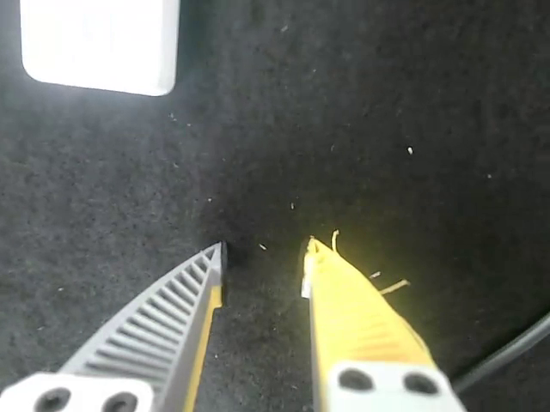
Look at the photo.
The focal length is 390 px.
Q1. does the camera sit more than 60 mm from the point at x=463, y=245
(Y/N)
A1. Y.

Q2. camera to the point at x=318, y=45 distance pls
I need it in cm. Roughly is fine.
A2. The point at x=318, y=45 sits about 12 cm away.

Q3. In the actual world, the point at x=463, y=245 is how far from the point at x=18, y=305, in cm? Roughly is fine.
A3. Around 17 cm.

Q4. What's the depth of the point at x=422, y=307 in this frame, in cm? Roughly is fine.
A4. 15 cm.

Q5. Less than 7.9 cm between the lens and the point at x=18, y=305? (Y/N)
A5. N.

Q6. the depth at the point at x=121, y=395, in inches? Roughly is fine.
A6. 3 in from the camera.

